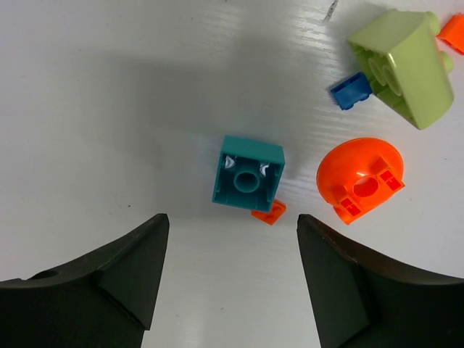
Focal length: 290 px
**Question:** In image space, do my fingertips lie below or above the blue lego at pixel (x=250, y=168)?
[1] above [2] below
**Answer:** 2

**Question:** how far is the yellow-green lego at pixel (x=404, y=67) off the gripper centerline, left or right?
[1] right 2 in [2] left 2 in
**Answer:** 1

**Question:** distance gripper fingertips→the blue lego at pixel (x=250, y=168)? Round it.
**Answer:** 1 in

